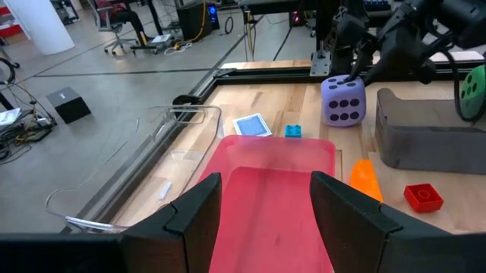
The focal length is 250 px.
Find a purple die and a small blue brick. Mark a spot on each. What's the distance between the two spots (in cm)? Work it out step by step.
Purple die: pixel (343, 94), depth ≈ 45.4 cm
Small blue brick: pixel (292, 129), depth ≈ 49.1 cm
Gap across the image ≈ 10.8 cm
Depth gap = 49.1 - 45.4 = 3.7 cm
Distance = sqrt(gap across the image^2 + depth gap^2) = sqrt(10.8^2 + 3.7^2) = 11.4 cm
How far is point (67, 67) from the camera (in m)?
4.367
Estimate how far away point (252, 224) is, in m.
0.359
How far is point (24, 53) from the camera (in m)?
5.061
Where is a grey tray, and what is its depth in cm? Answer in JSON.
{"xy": [427, 141], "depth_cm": 34.9}
